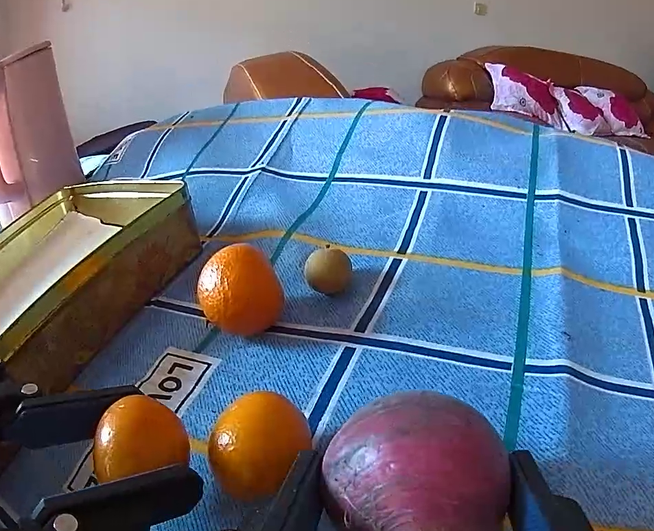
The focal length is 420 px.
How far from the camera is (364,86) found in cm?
249.0

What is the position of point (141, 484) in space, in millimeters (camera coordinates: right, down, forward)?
(-56, 57, 99)

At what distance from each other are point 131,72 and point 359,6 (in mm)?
1364

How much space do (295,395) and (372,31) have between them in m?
2.636

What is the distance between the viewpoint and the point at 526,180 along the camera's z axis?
28.4cm

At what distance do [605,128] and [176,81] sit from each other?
8.326 ft

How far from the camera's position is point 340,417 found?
0.163 metres

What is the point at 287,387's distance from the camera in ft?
0.595

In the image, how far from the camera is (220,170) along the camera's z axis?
38.0 centimetres

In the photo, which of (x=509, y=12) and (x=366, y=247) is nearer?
(x=366, y=247)

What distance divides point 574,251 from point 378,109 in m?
0.214

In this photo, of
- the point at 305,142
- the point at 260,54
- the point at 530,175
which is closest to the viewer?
the point at 530,175

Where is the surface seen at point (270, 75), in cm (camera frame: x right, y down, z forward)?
(-21.4, -64.2, 131.7)

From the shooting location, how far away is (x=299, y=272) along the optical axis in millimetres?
256

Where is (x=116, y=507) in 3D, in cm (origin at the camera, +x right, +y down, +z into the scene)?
(-6.1, 6.0, 9.0)

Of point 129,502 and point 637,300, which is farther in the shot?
point 637,300

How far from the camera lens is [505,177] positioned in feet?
0.950

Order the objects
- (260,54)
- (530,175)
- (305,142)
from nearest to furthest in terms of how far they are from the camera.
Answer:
(530,175) → (305,142) → (260,54)

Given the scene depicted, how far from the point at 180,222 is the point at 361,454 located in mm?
228

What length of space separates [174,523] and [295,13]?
8.532 ft

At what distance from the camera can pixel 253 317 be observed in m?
0.200

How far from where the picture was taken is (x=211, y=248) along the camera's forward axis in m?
0.299

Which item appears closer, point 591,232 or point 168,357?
point 168,357
